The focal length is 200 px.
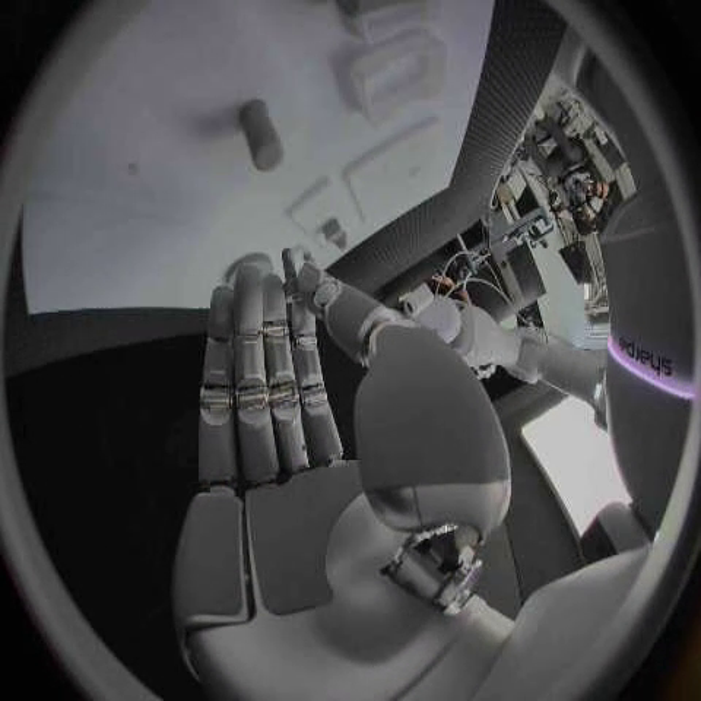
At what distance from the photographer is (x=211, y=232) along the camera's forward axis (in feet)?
0.47

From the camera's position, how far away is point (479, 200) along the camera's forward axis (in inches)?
14.71

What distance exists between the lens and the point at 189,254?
0.14 m

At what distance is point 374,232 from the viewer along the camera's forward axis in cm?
32.0

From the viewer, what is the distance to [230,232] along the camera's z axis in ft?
0.52

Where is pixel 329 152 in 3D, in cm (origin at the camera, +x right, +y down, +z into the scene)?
(-1.3, -13.6, 13.7)

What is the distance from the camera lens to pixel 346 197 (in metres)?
0.20

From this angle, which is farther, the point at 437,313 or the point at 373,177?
the point at 437,313

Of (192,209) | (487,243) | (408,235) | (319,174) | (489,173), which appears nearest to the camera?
(192,209)

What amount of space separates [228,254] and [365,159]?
164 mm

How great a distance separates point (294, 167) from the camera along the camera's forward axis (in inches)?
5.31

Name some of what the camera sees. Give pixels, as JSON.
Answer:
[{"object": "board", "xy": [133, 192]}]

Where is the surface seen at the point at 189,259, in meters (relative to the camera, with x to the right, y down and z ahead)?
(-0.151, -0.070, 0.148)

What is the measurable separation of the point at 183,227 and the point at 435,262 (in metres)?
1.46

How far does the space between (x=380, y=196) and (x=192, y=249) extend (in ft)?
0.74

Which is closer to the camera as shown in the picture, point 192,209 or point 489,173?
point 192,209

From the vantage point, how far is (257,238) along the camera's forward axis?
0.19 m

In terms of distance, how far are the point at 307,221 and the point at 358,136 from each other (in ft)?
0.32
